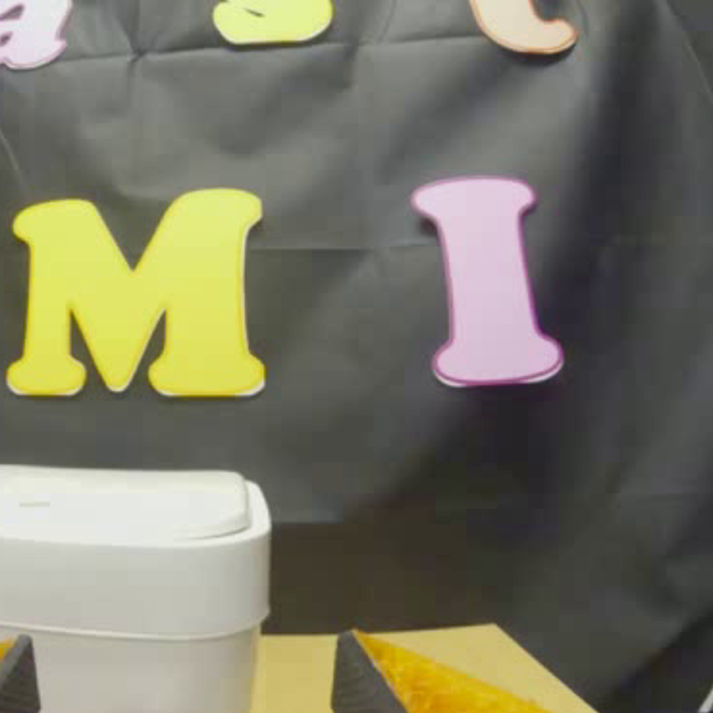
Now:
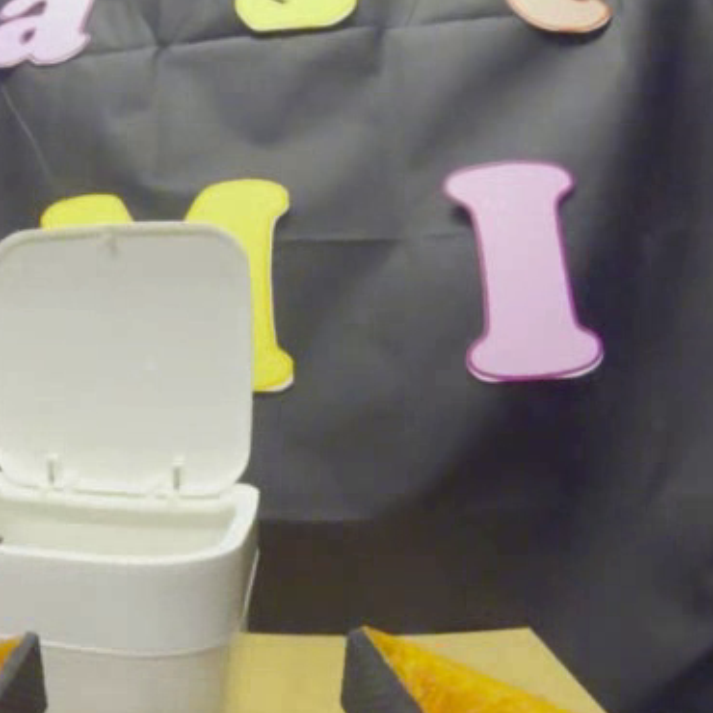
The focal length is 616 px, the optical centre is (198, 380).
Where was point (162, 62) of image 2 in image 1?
[139, 70]
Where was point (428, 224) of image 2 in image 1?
[396, 235]
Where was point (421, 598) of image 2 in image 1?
[390, 595]
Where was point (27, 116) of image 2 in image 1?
[1, 120]
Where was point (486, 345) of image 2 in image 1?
[451, 352]
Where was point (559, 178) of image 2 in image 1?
[522, 193]
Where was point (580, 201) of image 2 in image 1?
[542, 215]
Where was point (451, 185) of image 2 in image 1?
[419, 198]
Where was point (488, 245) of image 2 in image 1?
[454, 256]
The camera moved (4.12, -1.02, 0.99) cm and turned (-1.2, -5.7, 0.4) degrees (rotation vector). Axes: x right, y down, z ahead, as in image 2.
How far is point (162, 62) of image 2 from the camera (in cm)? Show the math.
Same point in image 1: (139, 70)
Lens distortion: too large to triangulate
Depth ≈ 80.8 cm
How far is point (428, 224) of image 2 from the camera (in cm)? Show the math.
Same point in image 1: (396, 235)
Lens distortion: too large to triangulate
Depth ≈ 68.3 cm
